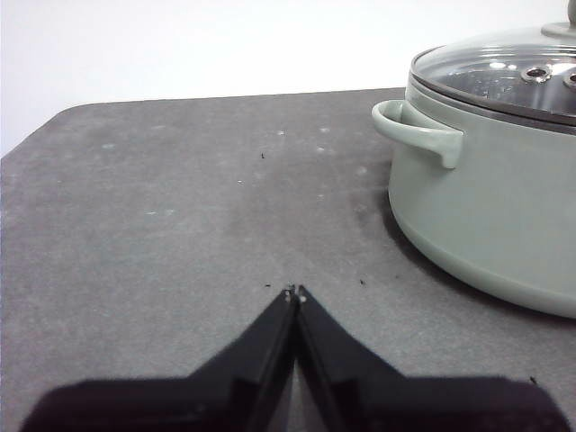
* **camera depth of the surface at (281,304):** 11.4 centimetres
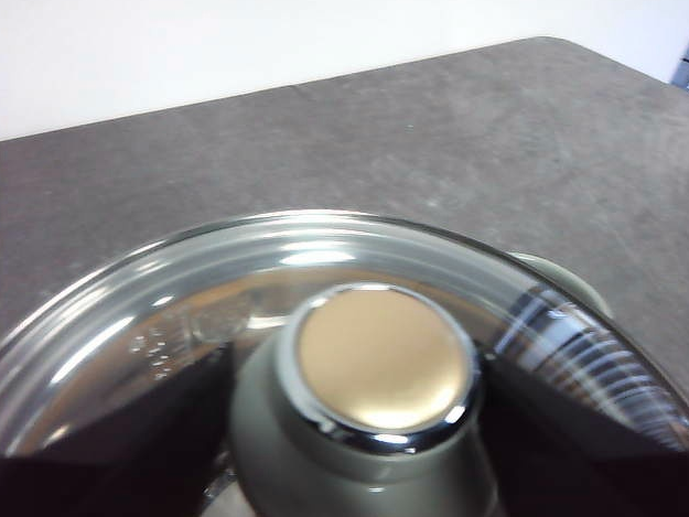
* **camera depth of the surface at (178,86):** 56.2 centimetres
